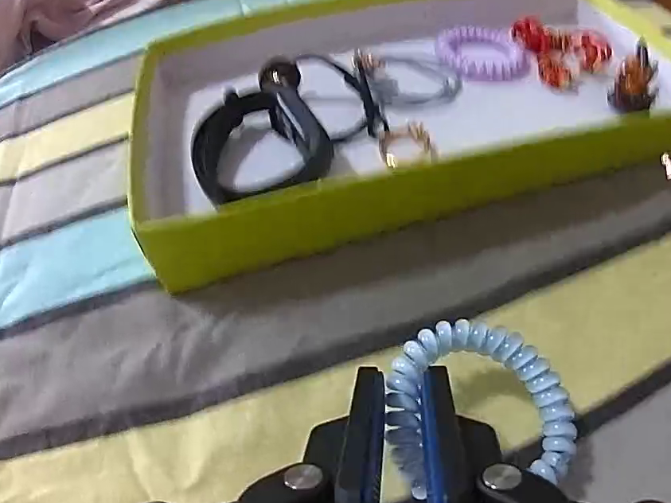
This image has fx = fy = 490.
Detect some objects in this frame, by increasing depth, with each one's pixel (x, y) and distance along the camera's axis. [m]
black wristband: [291, 118]; 0.190 m
purple spiral hair tie: [512, 62]; 0.246 m

